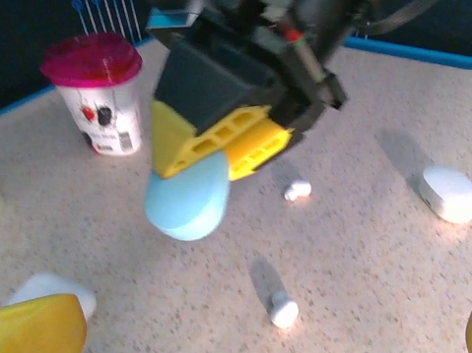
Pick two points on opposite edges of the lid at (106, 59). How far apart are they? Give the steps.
Physical size ≈ 9.2 cm
Endpoints: (43, 59), (141, 59)
Size in the image = 141 - 43 = 98 px
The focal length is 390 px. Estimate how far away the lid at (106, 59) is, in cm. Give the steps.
Distance from the camera = focal length · physical size / size in the image = 390 · 9.2 / 98 = 36.6 cm
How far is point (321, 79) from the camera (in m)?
0.206
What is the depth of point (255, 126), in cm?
22.0
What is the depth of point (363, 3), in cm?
19.7
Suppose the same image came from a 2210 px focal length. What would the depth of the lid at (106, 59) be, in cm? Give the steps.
Distance from the camera = focal length · physical size / size in the image = 2210 · 9.2 / 98 = 207.5 cm
